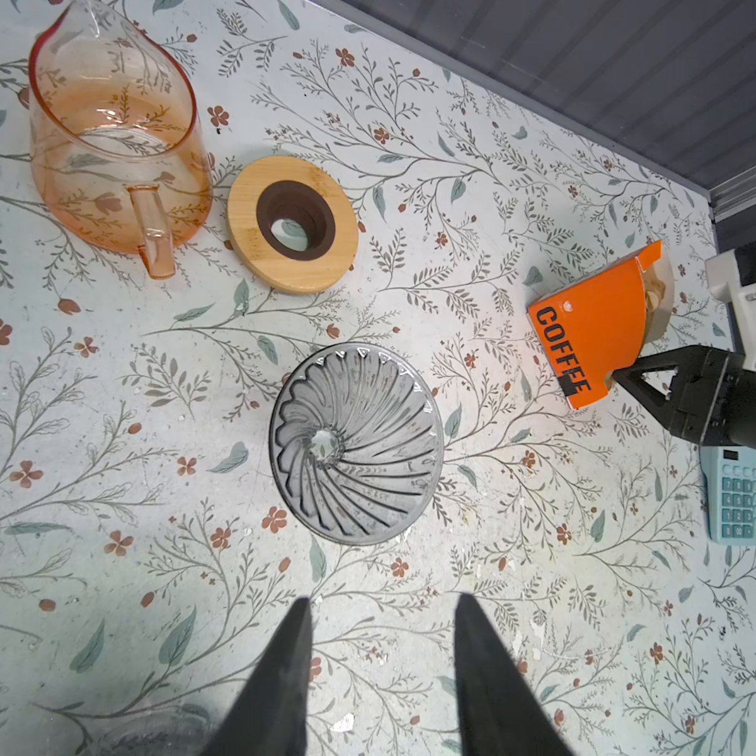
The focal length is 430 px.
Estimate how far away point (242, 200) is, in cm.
30.2
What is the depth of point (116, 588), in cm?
25.2
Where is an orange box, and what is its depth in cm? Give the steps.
Location: (595, 328)
Edge pixels: (592, 276), (635, 360)
Span in the image = √((635 − 592)² + (360 − 276)²) = 94 px
Actual span ≈ 8.1 cm
Depth = focal length × actual span / span in the image = 430 × 8.1 / 94 = 37.1 cm
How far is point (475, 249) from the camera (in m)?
0.43
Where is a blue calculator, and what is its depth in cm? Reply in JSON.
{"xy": [736, 498], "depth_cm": 51.5}
